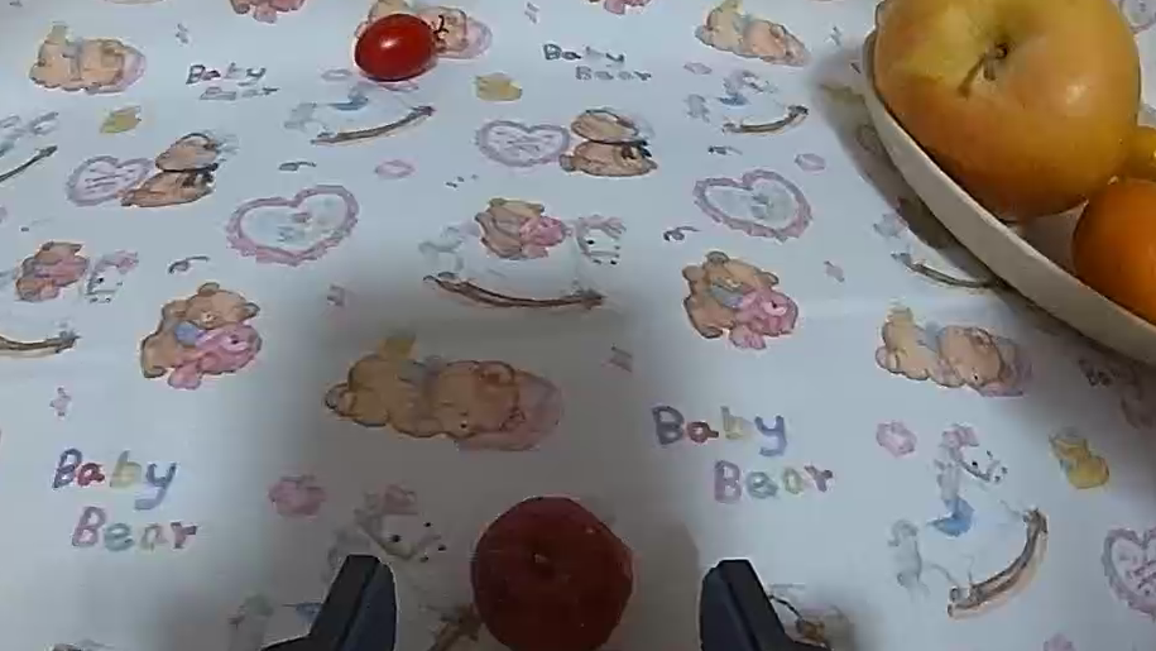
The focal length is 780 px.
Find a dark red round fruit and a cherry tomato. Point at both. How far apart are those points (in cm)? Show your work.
Dark red round fruit: pixel (551, 575), depth ≈ 12.1 cm
Cherry tomato: pixel (396, 48), depth ≈ 24.0 cm
Offset in the image plane ≈ 14.9 cm
Depth offset = 24.0 - 12.1 = 11.9 cm
Total distance = √(offset in the image plane² + depth offset²) = √(14.9² + 11.9²) = 19.1 cm
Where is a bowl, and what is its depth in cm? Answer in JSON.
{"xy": [949, 187], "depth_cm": 18.8}
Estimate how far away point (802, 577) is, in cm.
14.3
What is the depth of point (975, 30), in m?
0.18
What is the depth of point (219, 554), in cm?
13.8
